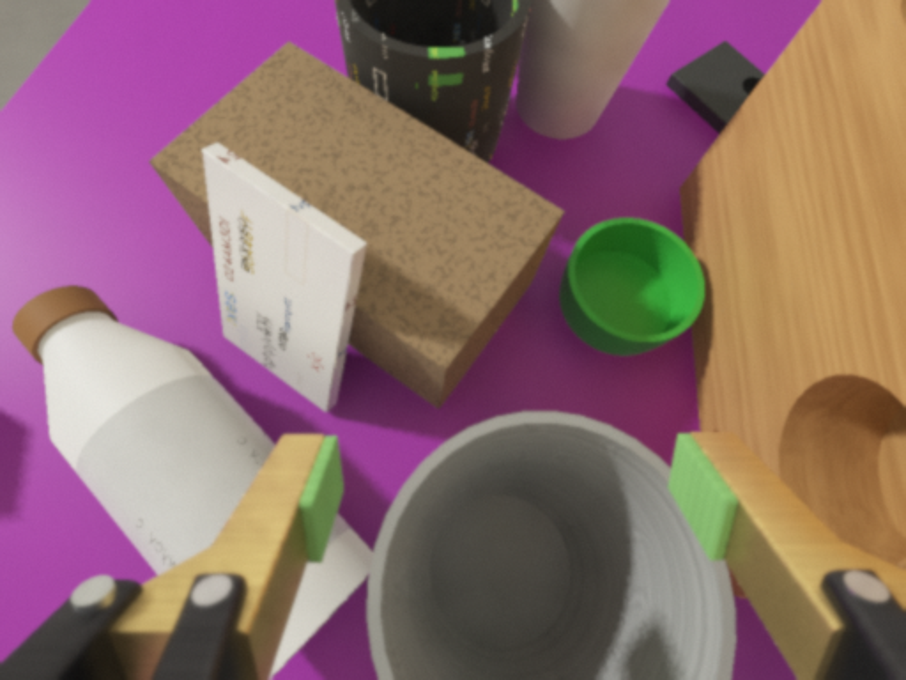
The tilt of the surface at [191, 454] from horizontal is 19 deg.
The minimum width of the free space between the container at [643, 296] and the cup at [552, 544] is 66 mm.
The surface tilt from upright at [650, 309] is 90 deg.
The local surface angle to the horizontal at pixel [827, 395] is 67 deg.
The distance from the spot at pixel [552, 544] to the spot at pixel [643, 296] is 119 mm.
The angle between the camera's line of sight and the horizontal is 70 deg.
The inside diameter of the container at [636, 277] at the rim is 53 mm.
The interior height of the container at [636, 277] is 22 mm.
